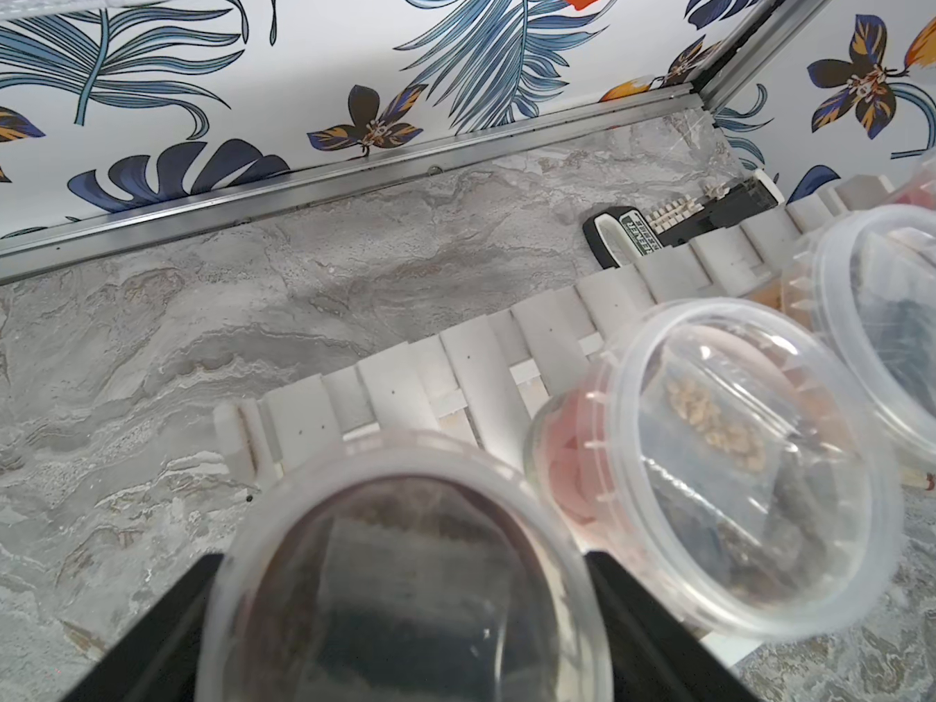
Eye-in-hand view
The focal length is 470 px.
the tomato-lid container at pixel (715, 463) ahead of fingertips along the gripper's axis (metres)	0.017
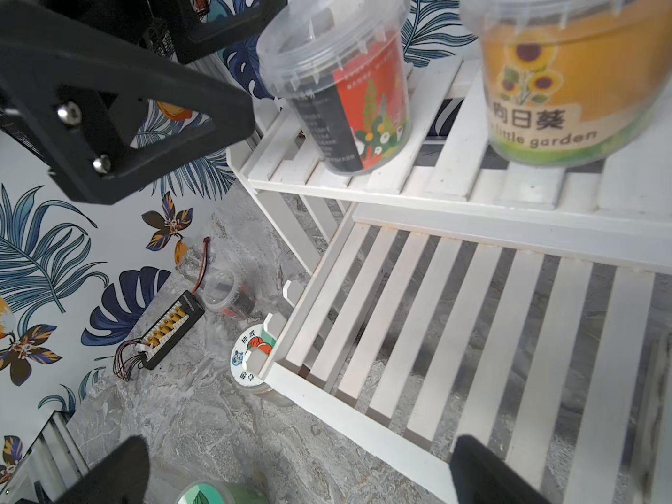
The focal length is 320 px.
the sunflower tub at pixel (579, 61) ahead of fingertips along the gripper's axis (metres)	0.049
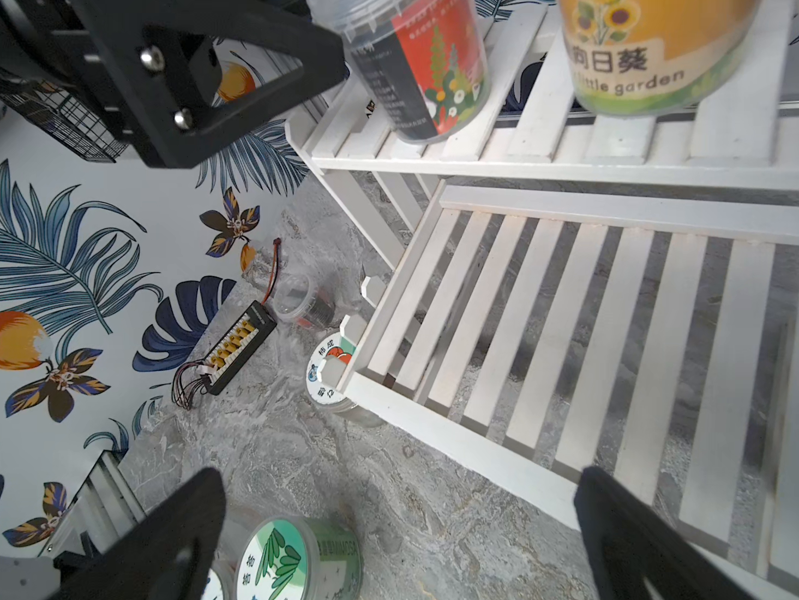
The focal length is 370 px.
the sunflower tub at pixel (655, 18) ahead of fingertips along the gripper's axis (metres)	0.061
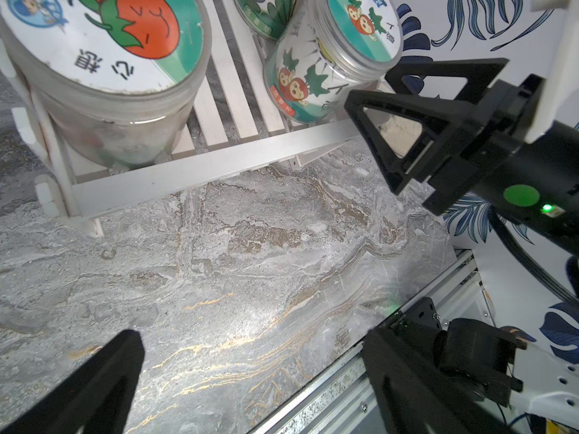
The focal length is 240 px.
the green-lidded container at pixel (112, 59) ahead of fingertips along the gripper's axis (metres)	0.049
